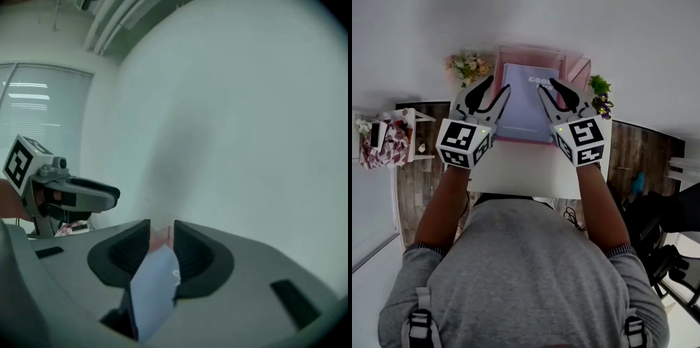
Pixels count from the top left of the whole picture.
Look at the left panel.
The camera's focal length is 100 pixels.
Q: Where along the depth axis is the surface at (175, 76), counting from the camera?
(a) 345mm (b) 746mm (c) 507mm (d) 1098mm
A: a
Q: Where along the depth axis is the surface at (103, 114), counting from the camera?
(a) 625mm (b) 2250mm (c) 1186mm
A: a
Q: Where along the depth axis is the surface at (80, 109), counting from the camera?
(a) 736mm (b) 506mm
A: a
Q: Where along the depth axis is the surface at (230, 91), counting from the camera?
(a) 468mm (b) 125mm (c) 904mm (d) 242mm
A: d
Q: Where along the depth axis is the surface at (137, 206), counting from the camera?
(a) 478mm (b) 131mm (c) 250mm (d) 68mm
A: a
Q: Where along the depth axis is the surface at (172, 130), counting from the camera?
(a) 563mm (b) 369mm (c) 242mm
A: b
